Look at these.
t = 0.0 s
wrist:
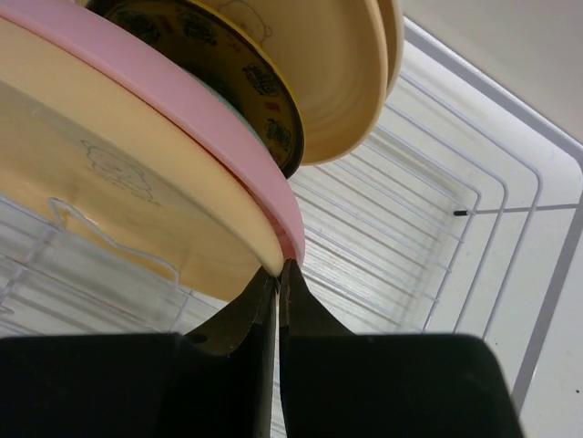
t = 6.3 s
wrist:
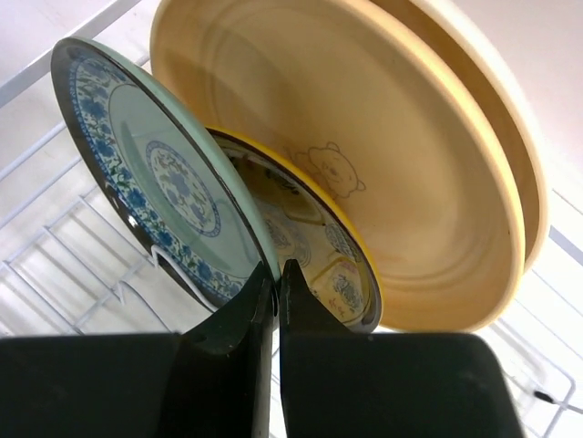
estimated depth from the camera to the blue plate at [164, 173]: 17.0 cm.
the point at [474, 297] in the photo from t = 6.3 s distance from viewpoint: 15.2 cm.
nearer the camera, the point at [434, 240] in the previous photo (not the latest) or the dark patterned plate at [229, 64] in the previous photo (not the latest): The dark patterned plate at [229, 64] in the previous photo (not the latest).
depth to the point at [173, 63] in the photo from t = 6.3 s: 16.0 cm.
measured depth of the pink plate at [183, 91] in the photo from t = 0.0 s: 9.8 cm.
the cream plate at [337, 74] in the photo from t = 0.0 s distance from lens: 20.0 cm.
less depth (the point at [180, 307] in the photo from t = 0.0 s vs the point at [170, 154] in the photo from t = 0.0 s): The point at [170, 154] in the photo from t = 0.0 s.
